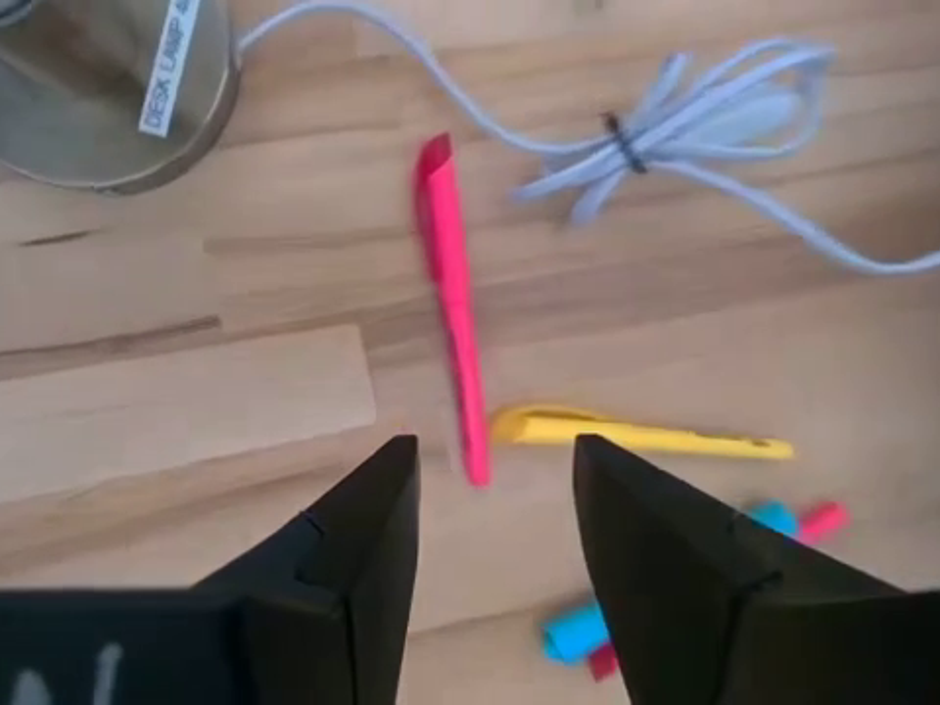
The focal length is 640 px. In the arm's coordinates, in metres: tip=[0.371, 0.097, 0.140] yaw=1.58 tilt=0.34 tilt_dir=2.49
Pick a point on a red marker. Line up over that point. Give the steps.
Red marker: pixel (453, 304)
Going straight down, the gripper lands at: (391, 378)
Gap right in the picture ≈ 0.023 m
Gap up in the picture ≈ 0.029 m
Picture right, in the arm's axes = (cos(yaw), sin(yaw)) = (cos(1.58), sin(1.58)) = (-0.009, 1.000)
Picture up, in the arm's axes = (-sin(yaw), cos(yaw)) = (-1.000, -0.009)
Move = gap right × picture right + gap up × picture up = 0.023 × (-0.009, 1.000) + 0.029 × (-1.000, -0.009) = (-0.029, 0.023) m
Goal = tip + move = (0.371, 0.097) + (-0.029, 0.023) = (0.342, 0.120) m
Length of the move = √((-0.029)² + 0.023²) = 0.037 m
Lined up already (within 0.02 m)? 0.037 ≥ 0.02, so no
